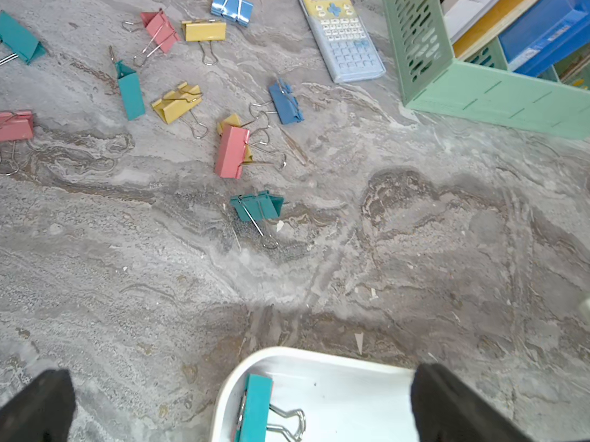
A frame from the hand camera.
Question: Hooking the yellow clip near (199, 29) and towing it rightward across the picture would take it which way, toward the centre or away from the centre?
Answer: toward the centre

Question: On which side should I place a label so it stays clear of the yellow clip near (199, 29), left or right?
Answer: right

Question: Does a push to the left in the image carry the blue clip near (285, 103) toward or away from the teal binder clip near (128, 76)?
Answer: toward

Question: Which of the two gets the larger horizontal pixel coordinate, the teal binder clip near (128, 76) or the calculator near (353, 61)?
Answer: the calculator

Question: If you had to nudge the blue clip near (285, 103) out of the gripper's reach, which direction, right or left, in the camera frame would you nudge it?
Answer: right

